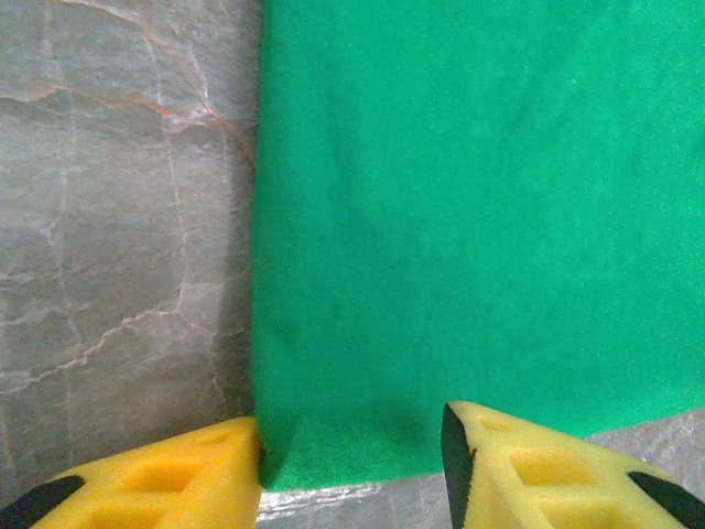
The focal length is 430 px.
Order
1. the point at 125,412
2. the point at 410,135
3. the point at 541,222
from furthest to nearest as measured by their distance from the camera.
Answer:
the point at 541,222 → the point at 410,135 → the point at 125,412

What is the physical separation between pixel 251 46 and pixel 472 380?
10.0 cm

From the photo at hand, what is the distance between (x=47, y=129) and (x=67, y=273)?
0.027 metres

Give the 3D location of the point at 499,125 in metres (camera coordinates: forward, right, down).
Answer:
(0.120, 0.043, -0.039)

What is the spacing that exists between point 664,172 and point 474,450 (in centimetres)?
14.0

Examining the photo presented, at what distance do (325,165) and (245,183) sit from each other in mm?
19

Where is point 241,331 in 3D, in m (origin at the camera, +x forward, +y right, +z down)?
(0.097, -0.024, 0.015)

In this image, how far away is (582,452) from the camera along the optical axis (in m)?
0.070

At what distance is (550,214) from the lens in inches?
5.14

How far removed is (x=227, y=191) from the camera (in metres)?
0.095

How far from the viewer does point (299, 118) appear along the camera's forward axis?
0.095 m

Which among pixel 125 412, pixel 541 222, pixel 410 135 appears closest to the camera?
pixel 125 412

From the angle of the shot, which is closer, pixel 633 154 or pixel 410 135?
pixel 410 135

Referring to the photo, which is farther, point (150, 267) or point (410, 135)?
point (410, 135)

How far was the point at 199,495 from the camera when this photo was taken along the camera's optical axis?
0.062 metres

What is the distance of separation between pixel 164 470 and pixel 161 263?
3.9 centimetres

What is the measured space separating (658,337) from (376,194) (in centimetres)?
12.9

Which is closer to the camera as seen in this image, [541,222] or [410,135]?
[410,135]

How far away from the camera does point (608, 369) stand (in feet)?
0.476

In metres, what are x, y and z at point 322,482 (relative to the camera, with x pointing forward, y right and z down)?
(0.101, -0.006, 0.051)

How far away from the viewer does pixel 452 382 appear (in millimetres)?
115

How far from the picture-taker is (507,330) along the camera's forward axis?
124 millimetres

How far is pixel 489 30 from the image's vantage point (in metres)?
0.118
